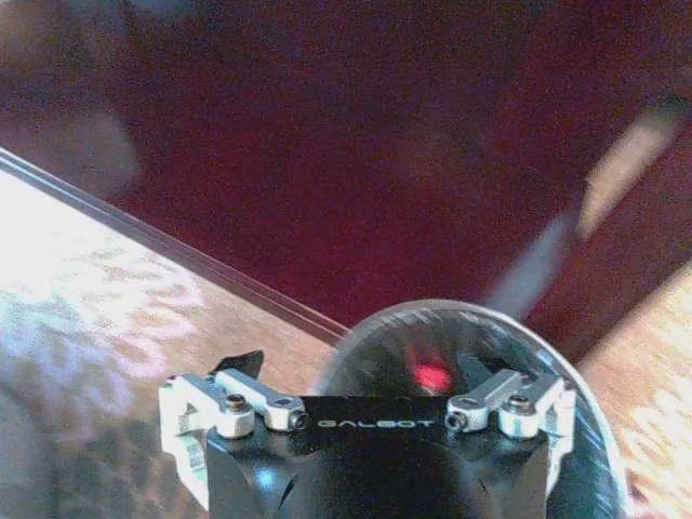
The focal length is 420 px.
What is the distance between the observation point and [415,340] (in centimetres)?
36.8

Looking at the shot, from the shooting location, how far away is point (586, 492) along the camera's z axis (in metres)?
0.304

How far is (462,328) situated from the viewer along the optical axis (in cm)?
34.9
